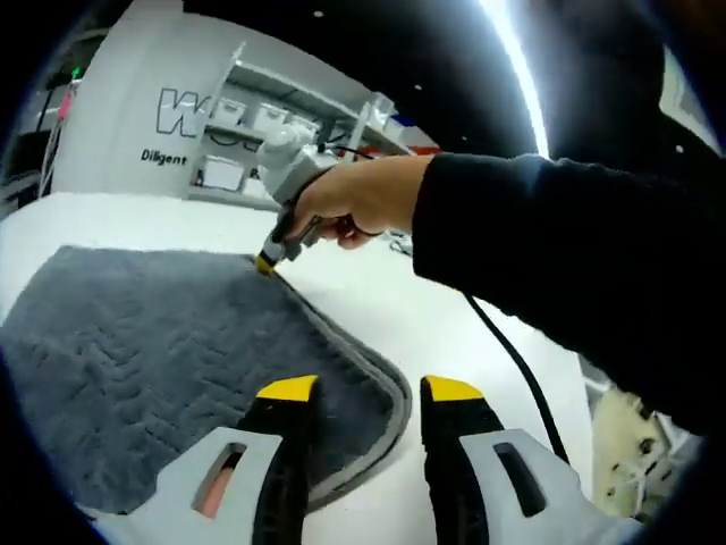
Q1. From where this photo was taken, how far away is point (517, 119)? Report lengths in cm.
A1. Approximately 238.2 cm.

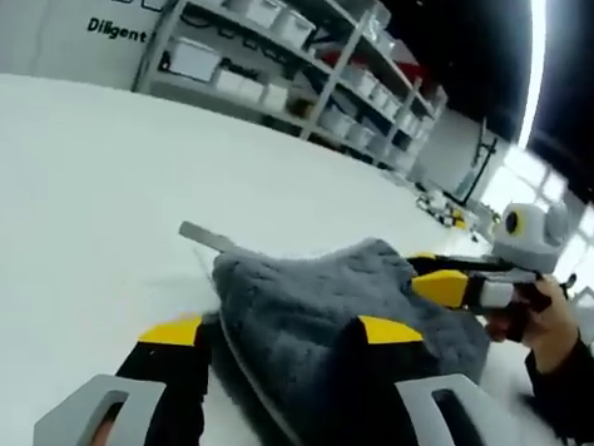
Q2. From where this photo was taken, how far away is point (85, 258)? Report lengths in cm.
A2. Approximately 13.0 cm.

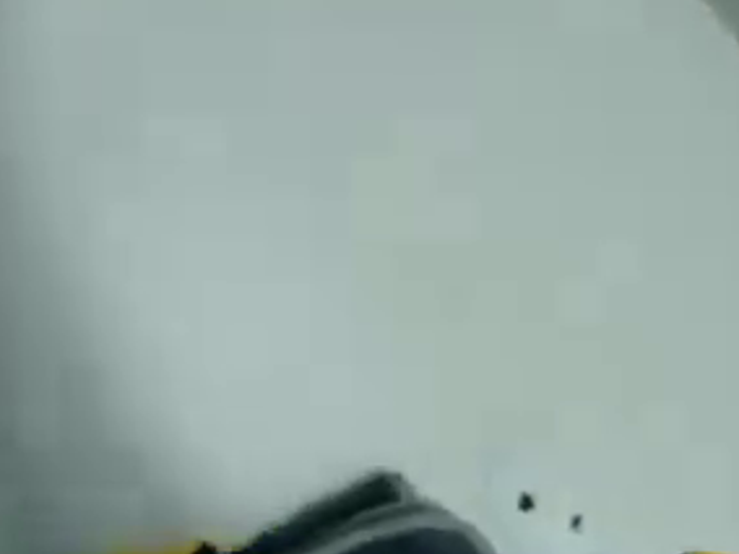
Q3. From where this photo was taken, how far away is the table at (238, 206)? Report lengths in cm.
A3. Approximately 27.8 cm.

